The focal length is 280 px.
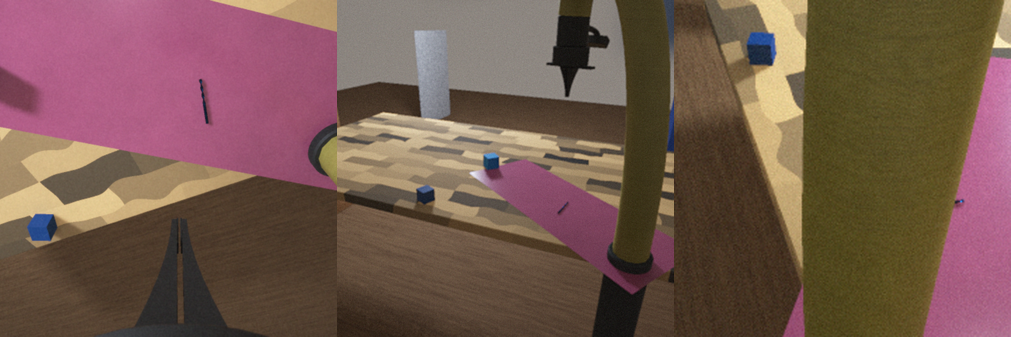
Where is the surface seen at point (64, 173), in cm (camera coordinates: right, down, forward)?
(-17.8, 0.8, 47.8)

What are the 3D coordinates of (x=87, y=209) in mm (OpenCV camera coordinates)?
(-152, 77, 521)

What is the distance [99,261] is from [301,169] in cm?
137.7

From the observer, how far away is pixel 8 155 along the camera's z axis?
0.46 meters

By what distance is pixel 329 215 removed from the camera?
1.38 m

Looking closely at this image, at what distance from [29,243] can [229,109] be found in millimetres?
473

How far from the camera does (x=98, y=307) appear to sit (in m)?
1.83

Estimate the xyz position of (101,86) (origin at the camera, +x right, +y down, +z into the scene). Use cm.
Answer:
(-9.6, -11.8, 39.8)

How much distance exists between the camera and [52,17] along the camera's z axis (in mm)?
353

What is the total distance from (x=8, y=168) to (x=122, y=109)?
0.23m

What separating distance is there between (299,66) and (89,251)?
1.45 m

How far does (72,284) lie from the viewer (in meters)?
1.70

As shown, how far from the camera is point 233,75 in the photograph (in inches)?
15.23

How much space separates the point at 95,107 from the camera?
1.362 ft

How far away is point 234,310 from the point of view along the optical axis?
1815 millimetres

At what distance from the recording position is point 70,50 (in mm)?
373
